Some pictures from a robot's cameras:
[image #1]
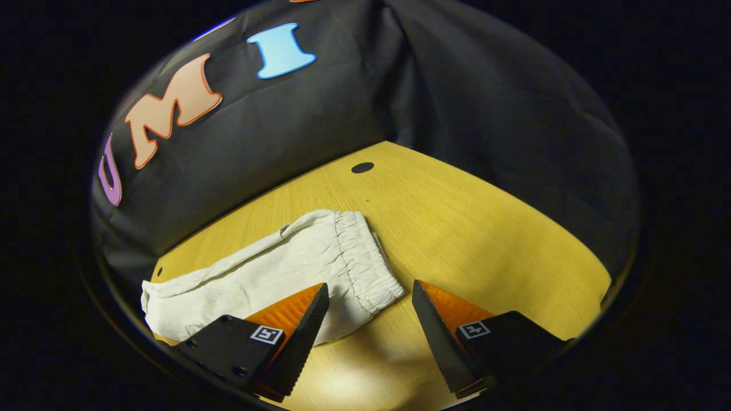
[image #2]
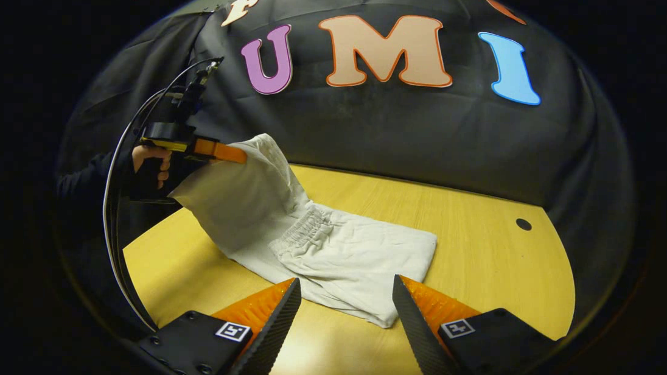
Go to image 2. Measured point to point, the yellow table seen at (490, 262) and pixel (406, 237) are 19 cm apart.
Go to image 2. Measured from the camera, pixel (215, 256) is 35 cm away.
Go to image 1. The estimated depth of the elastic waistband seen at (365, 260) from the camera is 18 cm.
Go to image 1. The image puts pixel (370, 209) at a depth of 29 cm.
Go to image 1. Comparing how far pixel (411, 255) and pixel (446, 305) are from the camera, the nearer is pixel (446, 305).
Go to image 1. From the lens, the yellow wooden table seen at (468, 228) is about 20 cm away.
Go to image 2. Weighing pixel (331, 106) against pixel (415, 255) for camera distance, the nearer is pixel (415, 255).
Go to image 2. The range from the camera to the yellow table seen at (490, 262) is 26 cm.
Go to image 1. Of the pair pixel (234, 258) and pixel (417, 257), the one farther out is pixel (234, 258).
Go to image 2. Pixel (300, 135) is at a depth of 71 cm.
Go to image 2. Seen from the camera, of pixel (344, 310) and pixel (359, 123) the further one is pixel (359, 123).
